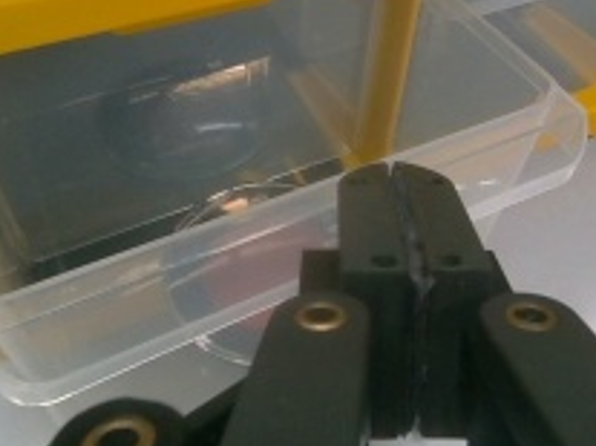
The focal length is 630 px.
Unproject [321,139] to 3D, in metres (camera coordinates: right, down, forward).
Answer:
(0.008, -0.028, 0.209)

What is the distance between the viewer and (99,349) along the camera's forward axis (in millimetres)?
96

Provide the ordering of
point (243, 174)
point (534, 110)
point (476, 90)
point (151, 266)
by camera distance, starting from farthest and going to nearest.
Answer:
point (243, 174) → point (476, 90) → point (534, 110) → point (151, 266)

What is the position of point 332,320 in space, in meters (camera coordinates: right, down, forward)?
(0.004, 0.011, 0.075)

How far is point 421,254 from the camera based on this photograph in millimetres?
82

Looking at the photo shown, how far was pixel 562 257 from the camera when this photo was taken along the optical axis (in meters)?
0.230

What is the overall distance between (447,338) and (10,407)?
0.155m

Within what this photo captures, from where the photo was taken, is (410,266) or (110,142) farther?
(110,142)

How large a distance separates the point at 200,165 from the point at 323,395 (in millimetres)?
142

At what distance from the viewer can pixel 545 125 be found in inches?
4.67

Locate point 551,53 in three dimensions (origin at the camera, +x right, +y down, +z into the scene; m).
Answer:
(0.095, -0.064, 0.226)

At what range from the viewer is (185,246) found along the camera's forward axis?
9.4 centimetres

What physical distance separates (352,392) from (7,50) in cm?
9.6

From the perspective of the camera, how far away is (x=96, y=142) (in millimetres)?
173

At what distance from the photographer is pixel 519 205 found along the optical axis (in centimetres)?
24.5

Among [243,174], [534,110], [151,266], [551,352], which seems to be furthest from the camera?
[243,174]

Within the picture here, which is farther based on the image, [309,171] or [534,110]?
[309,171]

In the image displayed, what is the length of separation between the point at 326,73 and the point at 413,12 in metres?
0.038

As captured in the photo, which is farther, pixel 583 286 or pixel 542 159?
pixel 583 286

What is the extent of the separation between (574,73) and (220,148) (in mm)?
149

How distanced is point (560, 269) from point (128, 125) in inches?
6.27

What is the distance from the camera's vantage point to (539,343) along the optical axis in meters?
0.067

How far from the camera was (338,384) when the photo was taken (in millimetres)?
63
